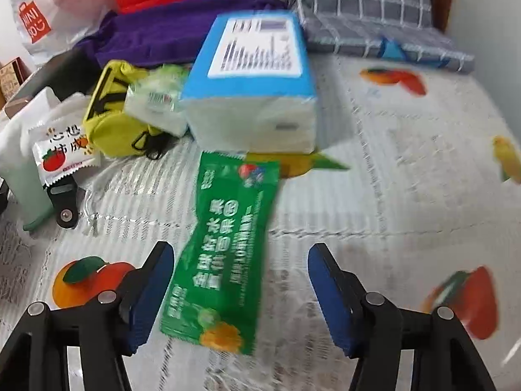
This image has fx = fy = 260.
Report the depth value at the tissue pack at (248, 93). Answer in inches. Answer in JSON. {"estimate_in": 6.0}
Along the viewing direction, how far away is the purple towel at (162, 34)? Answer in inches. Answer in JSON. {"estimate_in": 14.7}
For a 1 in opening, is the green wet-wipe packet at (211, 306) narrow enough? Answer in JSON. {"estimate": false}
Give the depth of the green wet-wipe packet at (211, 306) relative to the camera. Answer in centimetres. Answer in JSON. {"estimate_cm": 13.1}
